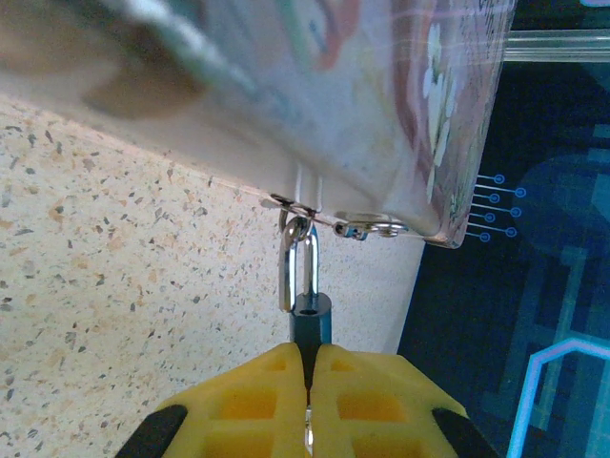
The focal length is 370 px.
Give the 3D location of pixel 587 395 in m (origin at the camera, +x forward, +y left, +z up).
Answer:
(0.564, -0.434, -0.256)

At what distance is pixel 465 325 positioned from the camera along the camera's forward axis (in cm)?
65.1

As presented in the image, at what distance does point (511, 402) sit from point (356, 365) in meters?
0.67

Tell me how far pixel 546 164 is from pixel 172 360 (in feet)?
2.34

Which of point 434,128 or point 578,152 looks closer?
point 434,128

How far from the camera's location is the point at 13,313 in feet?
0.30

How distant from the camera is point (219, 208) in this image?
5.96 inches

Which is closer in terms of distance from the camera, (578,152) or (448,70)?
(448,70)

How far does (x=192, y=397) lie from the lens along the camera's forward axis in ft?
0.22

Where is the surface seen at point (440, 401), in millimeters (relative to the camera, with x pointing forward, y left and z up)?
(64, -24, -30)

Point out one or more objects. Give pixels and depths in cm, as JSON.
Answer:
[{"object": "tiny blue-silver metal padlock", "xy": [311, 315], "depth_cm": 9.0}]

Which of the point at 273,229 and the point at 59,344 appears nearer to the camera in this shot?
the point at 59,344

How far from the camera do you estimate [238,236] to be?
0.547 feet

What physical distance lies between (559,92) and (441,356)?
519 mm

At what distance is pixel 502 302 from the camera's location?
63.4 centimetres

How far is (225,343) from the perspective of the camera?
176mm

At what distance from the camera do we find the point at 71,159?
0.10 meters

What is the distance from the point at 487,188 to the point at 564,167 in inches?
4.96
